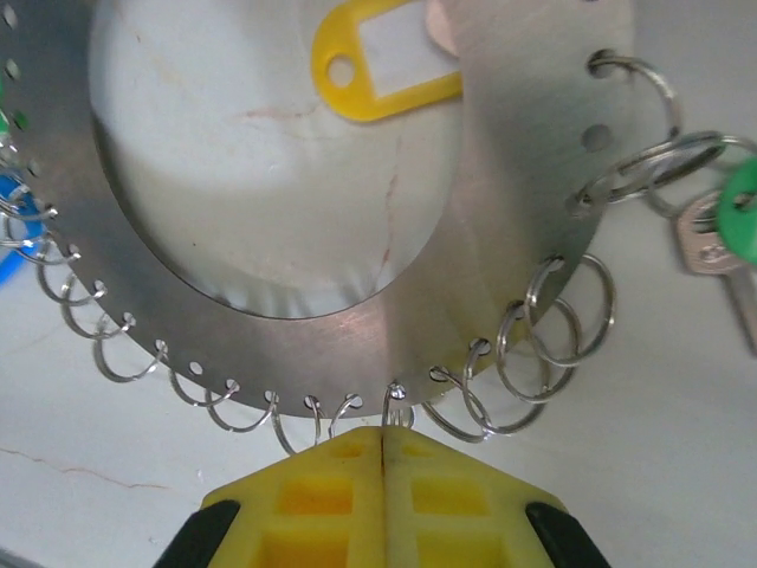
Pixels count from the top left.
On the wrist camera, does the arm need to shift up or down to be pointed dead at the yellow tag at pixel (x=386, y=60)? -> up
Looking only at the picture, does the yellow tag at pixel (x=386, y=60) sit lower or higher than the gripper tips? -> higher
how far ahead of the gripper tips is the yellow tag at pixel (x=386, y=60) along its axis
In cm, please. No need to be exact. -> 3
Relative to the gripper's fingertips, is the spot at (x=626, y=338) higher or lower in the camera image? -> higher
